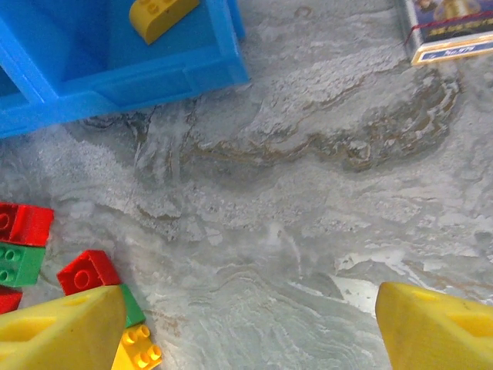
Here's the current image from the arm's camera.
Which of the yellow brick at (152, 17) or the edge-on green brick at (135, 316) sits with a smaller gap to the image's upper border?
The yellow brick
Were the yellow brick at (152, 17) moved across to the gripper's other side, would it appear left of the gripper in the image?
No
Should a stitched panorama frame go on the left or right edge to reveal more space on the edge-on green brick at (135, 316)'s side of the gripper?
Left
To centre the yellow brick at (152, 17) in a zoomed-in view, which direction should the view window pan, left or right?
Left
